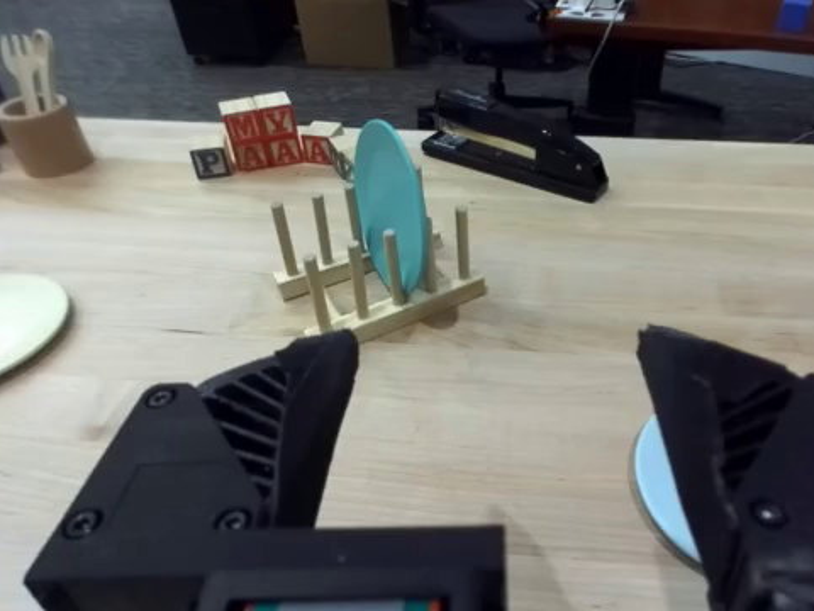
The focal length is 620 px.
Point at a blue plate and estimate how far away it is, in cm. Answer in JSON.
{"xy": [387, 179], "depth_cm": 39.4}
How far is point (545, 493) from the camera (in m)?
0.32
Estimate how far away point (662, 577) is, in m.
0.29
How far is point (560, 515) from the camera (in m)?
0.31
